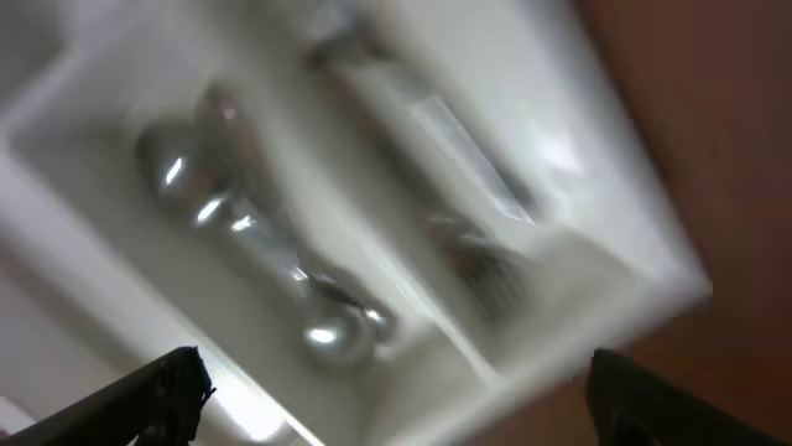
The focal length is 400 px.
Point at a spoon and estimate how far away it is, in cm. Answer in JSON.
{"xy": [188, 177], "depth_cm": 22.9}
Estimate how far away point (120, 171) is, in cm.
22.5
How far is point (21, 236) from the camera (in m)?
0.24
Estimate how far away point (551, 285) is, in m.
0.24
